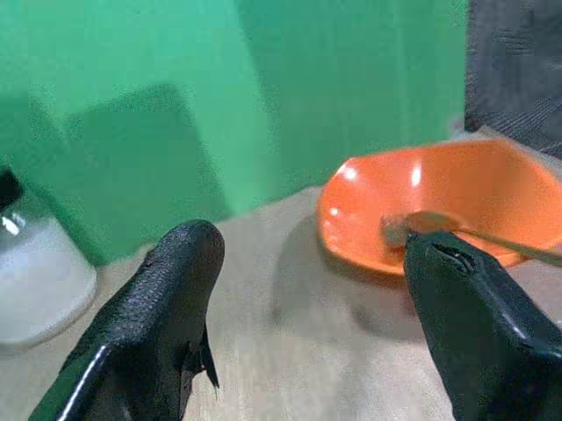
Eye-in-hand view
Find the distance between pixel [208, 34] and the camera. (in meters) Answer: 0.369 m
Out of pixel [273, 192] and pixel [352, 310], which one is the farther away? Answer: pixel [273, 192]
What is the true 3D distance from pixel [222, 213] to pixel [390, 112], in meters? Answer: 0.251 m
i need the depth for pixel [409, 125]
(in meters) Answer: 0.466 m
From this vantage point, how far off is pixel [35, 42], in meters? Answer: 0.339 m
